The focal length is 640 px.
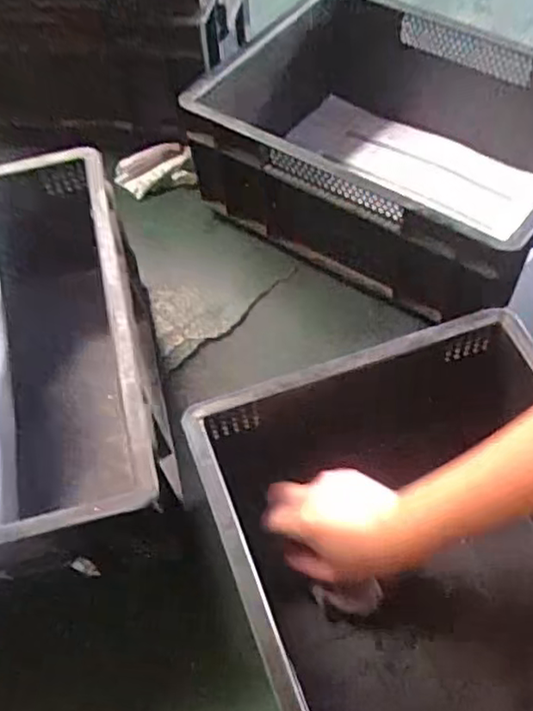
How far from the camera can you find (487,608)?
17.72 inches

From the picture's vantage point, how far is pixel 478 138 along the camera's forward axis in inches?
29.24

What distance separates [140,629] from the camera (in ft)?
1.471

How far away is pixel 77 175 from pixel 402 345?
306 mm

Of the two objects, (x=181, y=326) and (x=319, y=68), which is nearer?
(x=181, y=326)

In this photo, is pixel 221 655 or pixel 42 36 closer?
pixel 221 655

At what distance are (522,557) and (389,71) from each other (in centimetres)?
51.6

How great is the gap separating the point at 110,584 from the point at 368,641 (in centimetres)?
19.6

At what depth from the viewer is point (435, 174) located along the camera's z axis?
71.0cm

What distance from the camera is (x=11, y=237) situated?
57.8 centimetres

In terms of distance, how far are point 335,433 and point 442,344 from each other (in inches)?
4.11

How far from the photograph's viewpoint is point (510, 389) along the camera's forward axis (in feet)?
1.613

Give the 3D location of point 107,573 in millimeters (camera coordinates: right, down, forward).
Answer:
(-119, 166, 464)

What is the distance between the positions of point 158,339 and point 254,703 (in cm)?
34.2

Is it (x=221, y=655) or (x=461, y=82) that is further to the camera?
(x=461, y=82)

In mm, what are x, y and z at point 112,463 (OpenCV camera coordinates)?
(-124, 93, 524)

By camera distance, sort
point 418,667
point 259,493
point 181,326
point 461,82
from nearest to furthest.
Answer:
point 418,667 → point 259,493 → point 181,326 → point 461,82

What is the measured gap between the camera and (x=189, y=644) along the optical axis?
442 millimetres

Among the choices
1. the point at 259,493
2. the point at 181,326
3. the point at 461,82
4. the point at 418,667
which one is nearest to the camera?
the point at 418,667

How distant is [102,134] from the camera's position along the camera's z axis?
783 millimetres

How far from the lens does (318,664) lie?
1.359ft

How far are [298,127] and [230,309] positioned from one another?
240mm

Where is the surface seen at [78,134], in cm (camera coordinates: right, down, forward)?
(-20.1, -22.4, 78.5)
